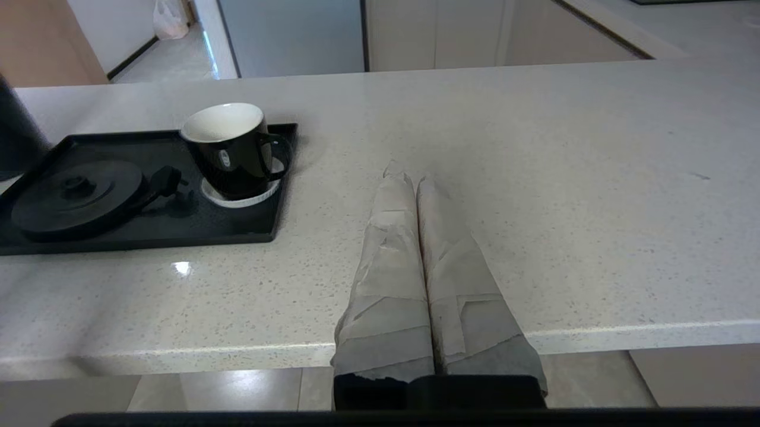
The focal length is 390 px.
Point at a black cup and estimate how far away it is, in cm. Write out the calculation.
Pixel: (222, 132)
Edges: (205, 108), (267, 185)
Apparent size = √((267 − 205)² + (185 − 108)²) = 99 px
True size ≈ 10.9 cm
Distance = focal length × true size ÷ apparent size = 390 × 10.9 ÷ 99 = 42.9 cm
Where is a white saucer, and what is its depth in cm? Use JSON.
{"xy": [217, 199], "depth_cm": 44.6}
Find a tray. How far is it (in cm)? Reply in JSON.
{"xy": [167, 226], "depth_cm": 42.4}
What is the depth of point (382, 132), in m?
0.553
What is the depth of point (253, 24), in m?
1.514
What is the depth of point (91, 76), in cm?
253.8
